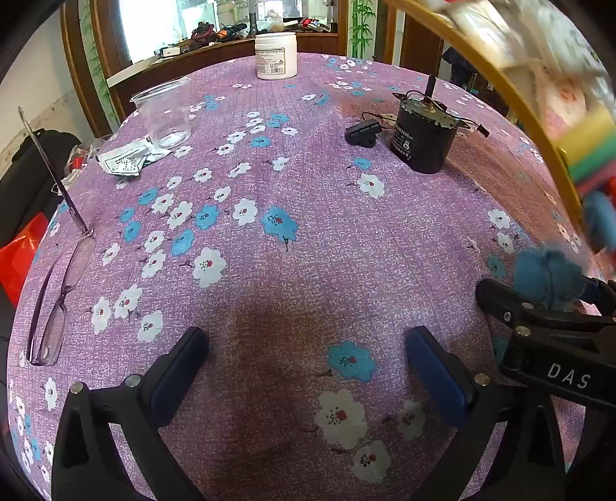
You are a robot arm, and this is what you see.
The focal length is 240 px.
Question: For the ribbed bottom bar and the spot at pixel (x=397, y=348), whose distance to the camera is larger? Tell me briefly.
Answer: The camera can't see the ribbed bottom bar from here.

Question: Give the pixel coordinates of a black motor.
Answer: (x=421, y=137)

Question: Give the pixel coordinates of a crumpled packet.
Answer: (x=127, y=162)

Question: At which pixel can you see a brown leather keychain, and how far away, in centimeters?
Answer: I can't tell, because I don't see any brown leather keychain.

